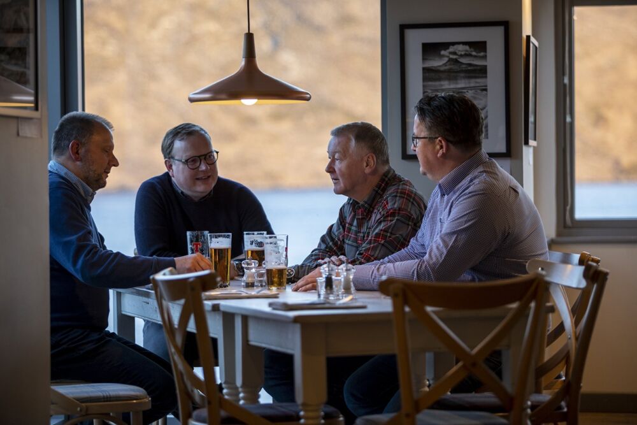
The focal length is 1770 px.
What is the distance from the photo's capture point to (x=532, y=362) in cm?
435

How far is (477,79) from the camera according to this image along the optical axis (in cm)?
845

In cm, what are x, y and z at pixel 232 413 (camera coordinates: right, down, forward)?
(-22, 53, 463)

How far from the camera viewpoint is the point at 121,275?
6285 mm

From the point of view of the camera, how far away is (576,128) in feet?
32.7

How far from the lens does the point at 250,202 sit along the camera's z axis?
25.3ft

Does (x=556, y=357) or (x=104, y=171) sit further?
(x=104, y=171)

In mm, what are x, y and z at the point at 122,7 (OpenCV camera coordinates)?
(-1021, -1066, 9219)

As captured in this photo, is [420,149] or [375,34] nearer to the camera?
[420,149]

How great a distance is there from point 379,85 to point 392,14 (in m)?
0.55

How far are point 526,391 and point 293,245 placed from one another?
4.89 metres

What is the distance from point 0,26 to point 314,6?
4.43m

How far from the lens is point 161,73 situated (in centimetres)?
922

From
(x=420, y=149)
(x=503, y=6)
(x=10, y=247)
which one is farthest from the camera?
(x=503, y=6)

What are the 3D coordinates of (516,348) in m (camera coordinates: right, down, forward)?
(0.55, 0.38, 4.91)

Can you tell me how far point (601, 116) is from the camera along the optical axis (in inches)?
391

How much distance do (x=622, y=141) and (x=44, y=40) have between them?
5.39 meters

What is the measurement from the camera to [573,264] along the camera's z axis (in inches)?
218

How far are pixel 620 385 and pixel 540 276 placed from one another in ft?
17.7

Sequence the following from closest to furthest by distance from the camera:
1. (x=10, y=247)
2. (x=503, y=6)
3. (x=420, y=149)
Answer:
1. (x=10, y=247)
2. (x=420, y=149)
3. (x=503, y=6)

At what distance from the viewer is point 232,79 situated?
6277mm

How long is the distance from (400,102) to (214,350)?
1.76 meters

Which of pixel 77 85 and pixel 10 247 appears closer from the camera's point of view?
pixel 10 247
